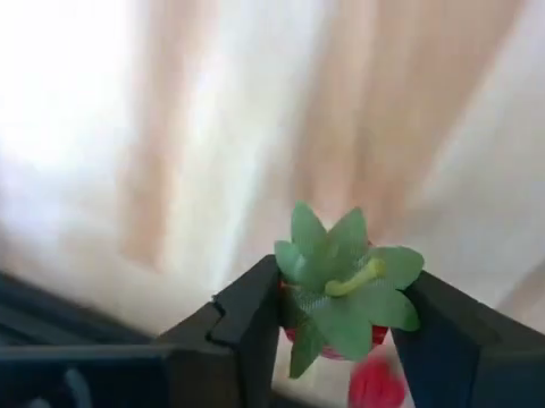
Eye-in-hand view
Q1. Tell me how much more distant pixel (250,183) is than the strawberry seen at (332,297).
A1. 3.3cm.

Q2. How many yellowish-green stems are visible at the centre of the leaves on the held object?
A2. One stem

Q3. What's the depth of pixel (260,169) in this frame?
A3. Roughly 11.4cm from the viewpoint.

Q4. Of the two, pixel (156,319) and pixel (351,73), which one is farther back?
A4. pixel (156,319)

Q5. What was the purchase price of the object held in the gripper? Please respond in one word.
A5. Unknown

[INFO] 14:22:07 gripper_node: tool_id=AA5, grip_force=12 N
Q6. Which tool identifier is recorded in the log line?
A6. AA5

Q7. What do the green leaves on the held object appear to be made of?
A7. Fabric, by appearance

Q8. For pixel (91,184) and pixel (523,70), how much farther from the camera is the first?
A8. Pixel (91,184) sits 5.8cm further back.

